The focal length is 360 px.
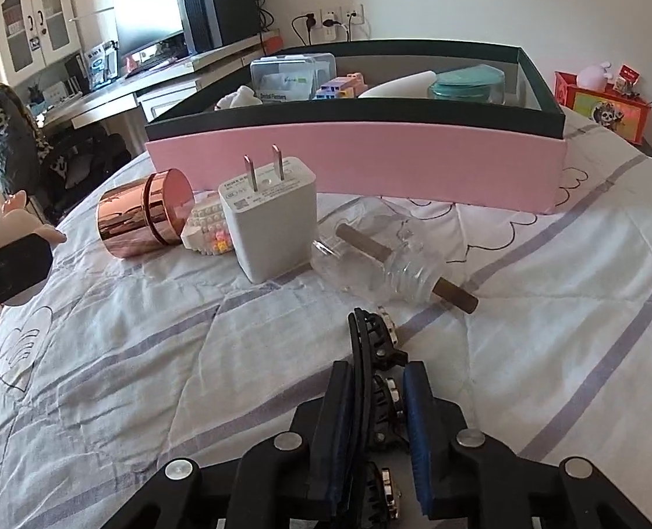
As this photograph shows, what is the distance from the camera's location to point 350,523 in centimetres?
7.6

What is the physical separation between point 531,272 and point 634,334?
55 millimetres

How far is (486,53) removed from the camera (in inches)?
11.92

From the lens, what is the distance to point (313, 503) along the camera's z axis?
0.193 ft

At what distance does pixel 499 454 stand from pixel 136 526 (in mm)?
76

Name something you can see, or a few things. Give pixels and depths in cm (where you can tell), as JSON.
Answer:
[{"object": "rose-gold jar", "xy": [140, 217], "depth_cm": 18.2}, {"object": "side table", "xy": [649, 149], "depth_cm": 80.4}, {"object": "clear glass bottle", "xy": [394, 264]}, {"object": "white bead block", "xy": [206, 231], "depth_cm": 17.6}, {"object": "white charger plug", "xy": [271, 222], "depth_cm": 14.8}]

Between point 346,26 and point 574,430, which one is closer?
point 574,430

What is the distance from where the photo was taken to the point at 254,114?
19.9cm

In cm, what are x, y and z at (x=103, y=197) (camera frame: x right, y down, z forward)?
(-14.0, -4.2, 19.1)

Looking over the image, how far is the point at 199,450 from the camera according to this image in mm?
109

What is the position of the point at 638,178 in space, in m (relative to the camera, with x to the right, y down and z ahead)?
(0.219, -0.067, 0.179)

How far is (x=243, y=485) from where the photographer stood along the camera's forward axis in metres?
0.059

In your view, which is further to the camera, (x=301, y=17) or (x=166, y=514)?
(x=301, y=17)

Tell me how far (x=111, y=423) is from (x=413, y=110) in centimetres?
20.0

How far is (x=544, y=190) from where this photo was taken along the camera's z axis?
0.529 feet

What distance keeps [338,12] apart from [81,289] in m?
1.385

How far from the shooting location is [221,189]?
146 mm

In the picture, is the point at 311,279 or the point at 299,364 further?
the point at 311,279
